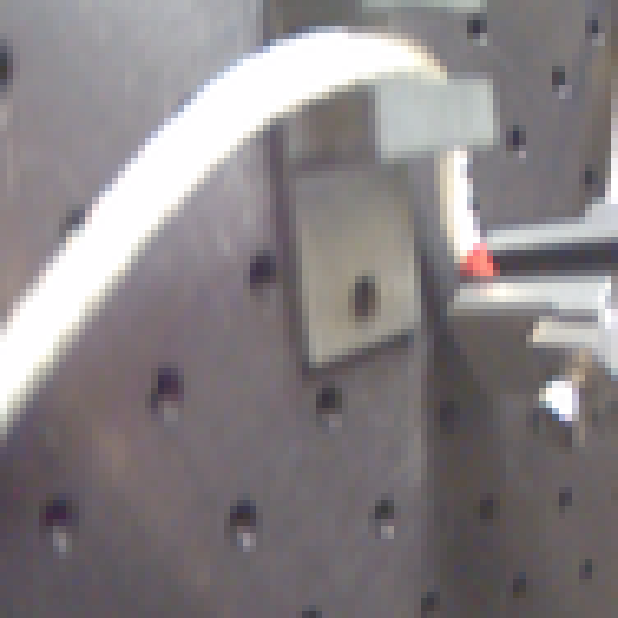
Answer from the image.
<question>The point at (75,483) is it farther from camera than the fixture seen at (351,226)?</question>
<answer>No.</answer>
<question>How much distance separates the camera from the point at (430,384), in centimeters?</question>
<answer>15.1 centimeters.</answer>
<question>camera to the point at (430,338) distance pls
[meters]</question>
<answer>0.151 meters.</answer>
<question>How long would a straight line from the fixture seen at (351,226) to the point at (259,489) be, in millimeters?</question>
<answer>41 millimeters.</answer>
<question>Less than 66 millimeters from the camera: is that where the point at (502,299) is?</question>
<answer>No.</answer>
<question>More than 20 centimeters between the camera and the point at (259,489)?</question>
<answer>No.</answer>
